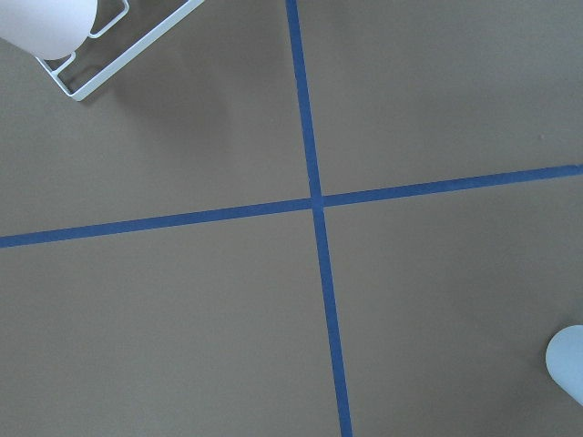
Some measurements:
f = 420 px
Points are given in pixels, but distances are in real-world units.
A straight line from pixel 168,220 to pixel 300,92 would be 16.6 cm long.
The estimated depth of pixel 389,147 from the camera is 38.1 cm.
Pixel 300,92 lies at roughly 38.4 cm from the camera.
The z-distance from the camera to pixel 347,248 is 37.9 cm.
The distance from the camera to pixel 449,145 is 38.0 cm.
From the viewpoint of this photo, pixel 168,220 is 38.3 cm away.
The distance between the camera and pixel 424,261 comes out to 37.8 cm.
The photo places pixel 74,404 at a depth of 38.0 cm.
